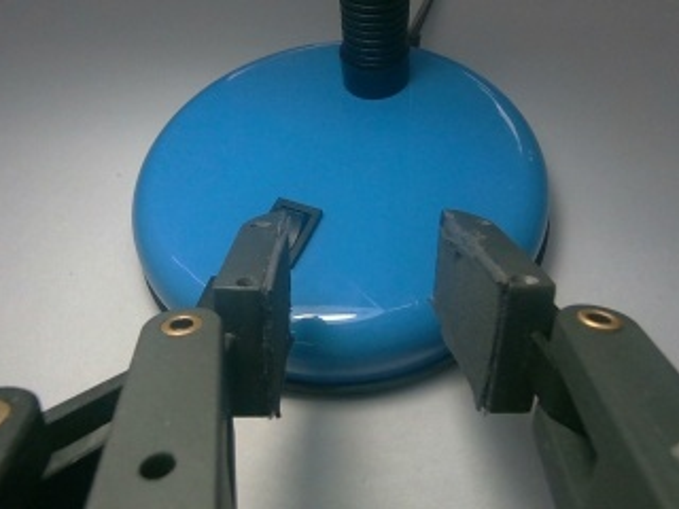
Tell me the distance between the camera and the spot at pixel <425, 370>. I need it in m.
From the viewpoint of this photo, the spot at pixel <425, 370> is 0.129 metres away.
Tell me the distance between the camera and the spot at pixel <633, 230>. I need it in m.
From the viewpoint of this photo, the spot at pixel <633, 230> is 0.156 metres away.
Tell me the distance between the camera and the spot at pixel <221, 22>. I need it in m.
From the viewpoint of this photo, the spot at pixel <221, 22> is 0.243 metres away.
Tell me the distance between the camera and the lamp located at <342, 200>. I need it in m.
From the viewpoint of this photo, the lamp located at <342, 200> is 0.140 metres away.
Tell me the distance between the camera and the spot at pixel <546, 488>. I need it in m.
From the viewpoint of this photo, the spot at pixel <546, 488> is 0.115 metres away.
